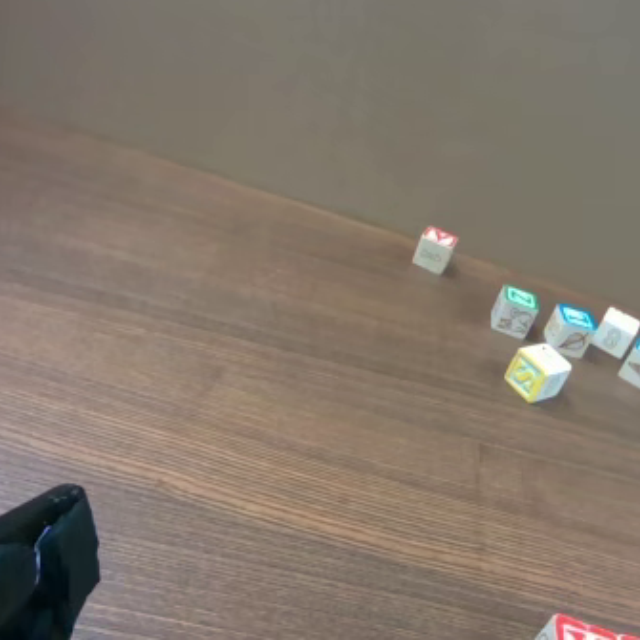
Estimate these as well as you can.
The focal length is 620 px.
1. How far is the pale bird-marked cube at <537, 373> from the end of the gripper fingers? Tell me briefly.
That's about 14.0 inches.
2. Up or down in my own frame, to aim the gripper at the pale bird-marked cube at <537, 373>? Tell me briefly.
Go down.
